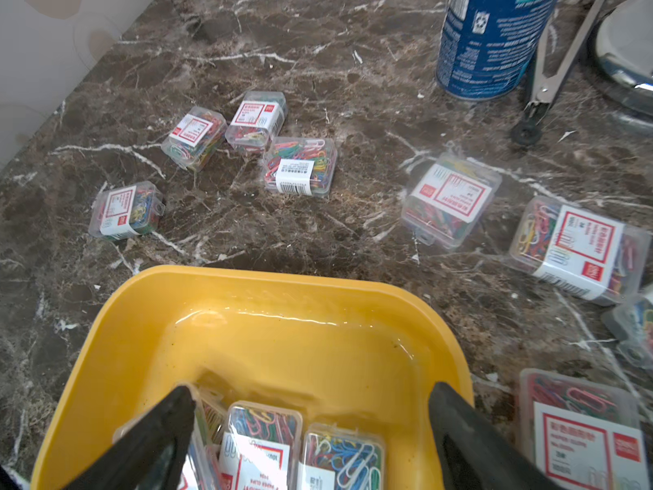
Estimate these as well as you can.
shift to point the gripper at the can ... 15 centimetres to the right / 13 centimetres up
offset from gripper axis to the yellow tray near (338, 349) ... 2 centimetres to the right / 8 centimetres down
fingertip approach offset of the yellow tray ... 9 centimetres
